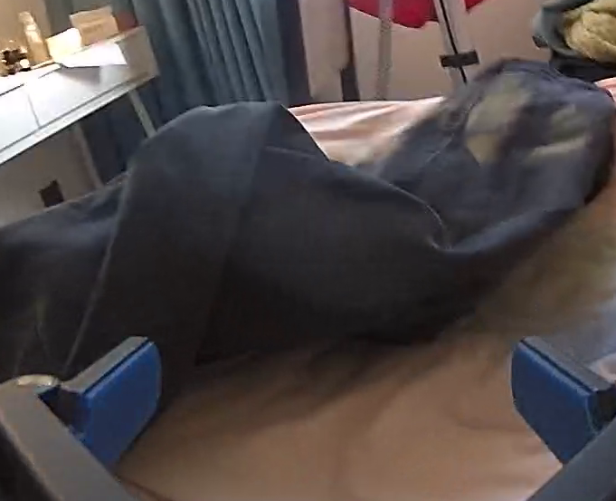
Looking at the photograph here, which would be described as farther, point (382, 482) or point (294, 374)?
point (294, 374)

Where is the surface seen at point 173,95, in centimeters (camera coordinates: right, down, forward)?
(-42.2, -47.6, 203.4)

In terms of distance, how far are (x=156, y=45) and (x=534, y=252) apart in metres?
1.78

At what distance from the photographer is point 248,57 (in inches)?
75.30

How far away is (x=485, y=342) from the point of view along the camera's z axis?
37.9cm

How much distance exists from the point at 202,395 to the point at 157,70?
1.80 metres

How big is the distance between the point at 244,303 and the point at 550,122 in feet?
0.96

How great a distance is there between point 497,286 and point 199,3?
1703 mm

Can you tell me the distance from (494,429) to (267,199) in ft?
0.57

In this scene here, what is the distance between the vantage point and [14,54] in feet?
5.63

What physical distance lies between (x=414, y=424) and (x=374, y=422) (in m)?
0.02

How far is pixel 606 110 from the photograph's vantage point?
0.53m

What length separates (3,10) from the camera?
1.84 meters

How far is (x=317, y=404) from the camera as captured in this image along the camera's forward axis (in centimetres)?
36.7

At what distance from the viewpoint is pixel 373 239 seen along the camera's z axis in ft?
1.20

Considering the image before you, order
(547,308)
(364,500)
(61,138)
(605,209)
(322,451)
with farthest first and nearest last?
(61,138), (605,209), (547,308), (322,451), (364,500)

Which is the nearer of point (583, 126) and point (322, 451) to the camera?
point (322, 451)

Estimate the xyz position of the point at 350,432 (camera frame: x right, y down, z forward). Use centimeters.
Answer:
(2.1, 9.4, 34.1)

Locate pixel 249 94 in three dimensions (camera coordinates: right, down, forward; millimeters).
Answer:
(-176, -459, 1963)

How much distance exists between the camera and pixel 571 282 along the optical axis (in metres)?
0.41

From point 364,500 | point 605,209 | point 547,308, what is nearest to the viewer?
point 364,500

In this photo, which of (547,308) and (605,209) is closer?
(547,308)

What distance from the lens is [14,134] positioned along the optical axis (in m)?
1.46
